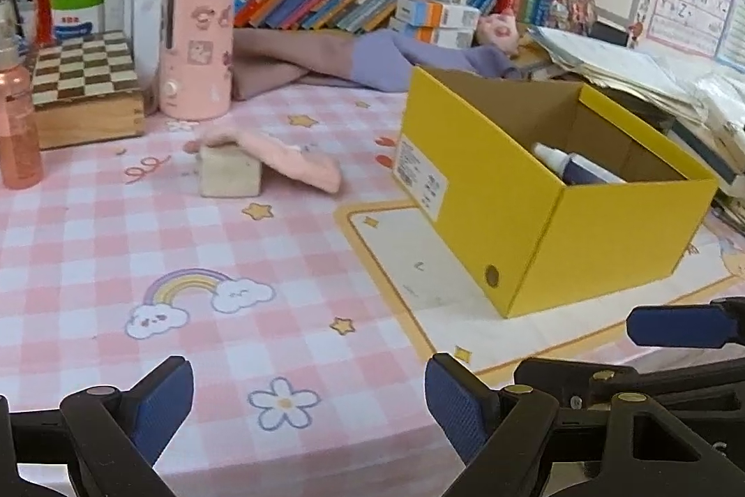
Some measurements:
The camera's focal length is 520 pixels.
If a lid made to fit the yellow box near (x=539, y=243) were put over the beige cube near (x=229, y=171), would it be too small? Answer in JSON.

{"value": "no"}

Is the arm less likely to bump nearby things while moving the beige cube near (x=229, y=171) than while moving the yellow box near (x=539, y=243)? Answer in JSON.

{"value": "yes"}

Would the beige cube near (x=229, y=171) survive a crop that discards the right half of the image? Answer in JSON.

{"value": "yes"}

